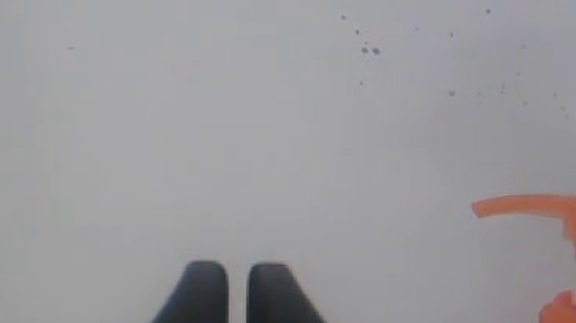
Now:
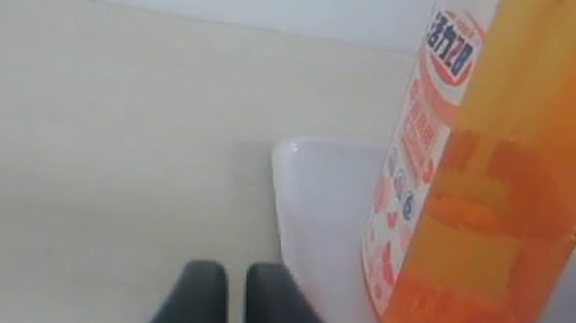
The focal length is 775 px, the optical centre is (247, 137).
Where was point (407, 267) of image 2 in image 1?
out of view
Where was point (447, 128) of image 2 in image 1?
out of view
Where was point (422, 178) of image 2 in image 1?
out of view
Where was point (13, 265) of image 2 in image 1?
out of view
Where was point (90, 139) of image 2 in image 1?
out of view
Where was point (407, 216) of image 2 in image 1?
out of view
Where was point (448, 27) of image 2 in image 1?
out of view
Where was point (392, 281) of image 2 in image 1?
out of view
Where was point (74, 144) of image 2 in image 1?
out of view
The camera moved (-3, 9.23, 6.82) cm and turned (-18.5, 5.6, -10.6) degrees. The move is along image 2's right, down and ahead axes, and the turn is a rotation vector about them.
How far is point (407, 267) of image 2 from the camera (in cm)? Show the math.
Match in image 1: out of view, so can't triangulate
Estimated depth ≈ 34.4 cm
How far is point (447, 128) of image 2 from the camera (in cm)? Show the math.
Match in image 1: out of view, so can't triangulate
Estimated depth ≈ 30.4 cm
